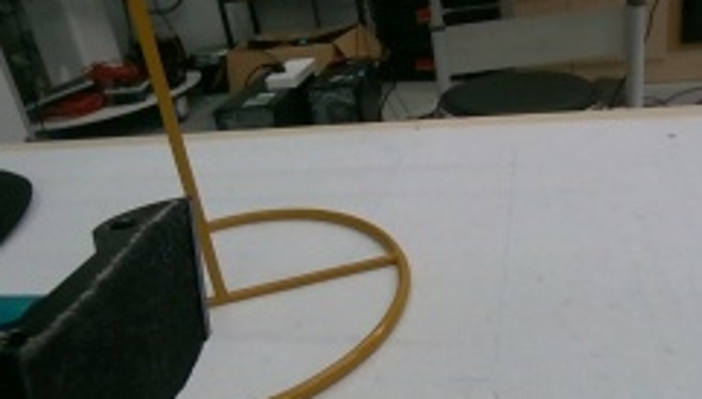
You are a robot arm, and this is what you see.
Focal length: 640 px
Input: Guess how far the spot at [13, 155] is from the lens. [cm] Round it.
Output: I'd estimate 56 centimeters.
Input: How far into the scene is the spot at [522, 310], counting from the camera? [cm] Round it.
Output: The depth is 24 centimeters.
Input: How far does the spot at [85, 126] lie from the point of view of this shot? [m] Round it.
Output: Its depth is about 2.93 meters.
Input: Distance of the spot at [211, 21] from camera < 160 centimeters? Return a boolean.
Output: False
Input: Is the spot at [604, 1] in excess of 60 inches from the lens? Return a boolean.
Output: True
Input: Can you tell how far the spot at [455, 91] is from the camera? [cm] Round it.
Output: It's about 131 centimeters away.
